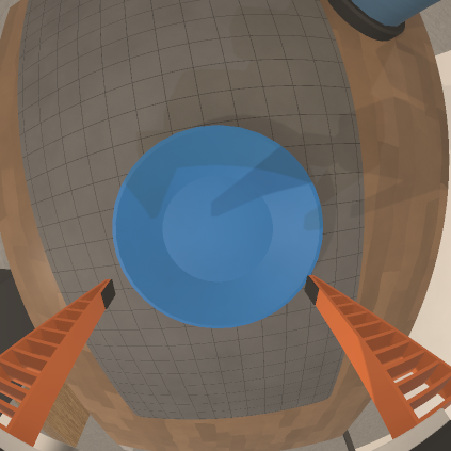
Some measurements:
From fingertips to the spot at pixel (304, 317), what's the distance, in inches? Reply in plain English.
Distance from the fingertips to the spot at pixel (304, 317): 5.4 in.

From fingertips to the plate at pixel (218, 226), what's the distance, in inches? Tell me briefly.
Distance from the fingertips to the plate: 2.6 in.

From fingertips to the spot at pixel (137, 61), what's the distance, in inches? Reply in plain English.
Distance from the fingertips to the spot at pixel (137, 61): 7.1 in.

From fingertips to the spot at pixel (135, 5), what's the distance, in inches? Reply in plain English.
Distance from the fingertips to the spot at pixel (135, 5): 9.6 in.

